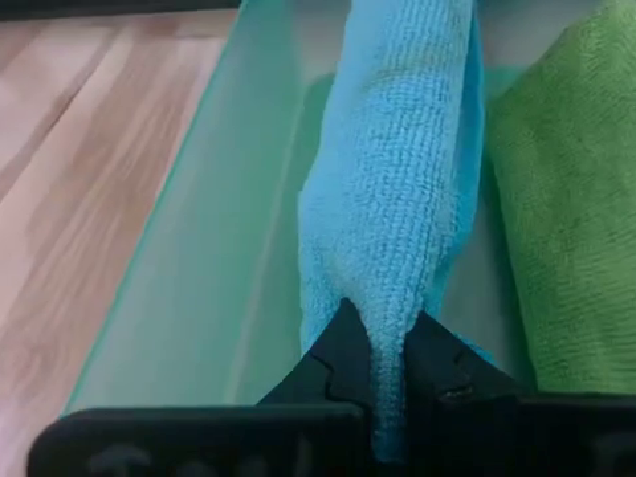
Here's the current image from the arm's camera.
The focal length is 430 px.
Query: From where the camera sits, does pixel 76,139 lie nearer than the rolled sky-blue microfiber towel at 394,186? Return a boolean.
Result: false
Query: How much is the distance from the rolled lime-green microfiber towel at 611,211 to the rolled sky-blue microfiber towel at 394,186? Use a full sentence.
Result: The rolled lime-green microfiber towel at 611,211 and the rolled sky-blue microfiber towel at 394,186 sit about 6.8 cm from each other.
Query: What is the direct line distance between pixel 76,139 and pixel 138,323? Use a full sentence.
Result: Pixel 138,323 lies at a distance from pixel 76,139 of about 13.2 cm.
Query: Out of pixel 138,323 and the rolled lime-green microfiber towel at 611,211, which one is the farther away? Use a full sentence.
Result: Of pixel 138,323 and the rolled lime-green microfiber towel at 611,211, the one with the larger depth is pixel 138,323.
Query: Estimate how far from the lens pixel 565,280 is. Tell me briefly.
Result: The distance between the lens and pixel 565,280 is 12.6 cm.
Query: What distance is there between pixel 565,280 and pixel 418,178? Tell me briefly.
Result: Pixel 565,280 and pixel 418,178 sit about 6.0 cm from each other.
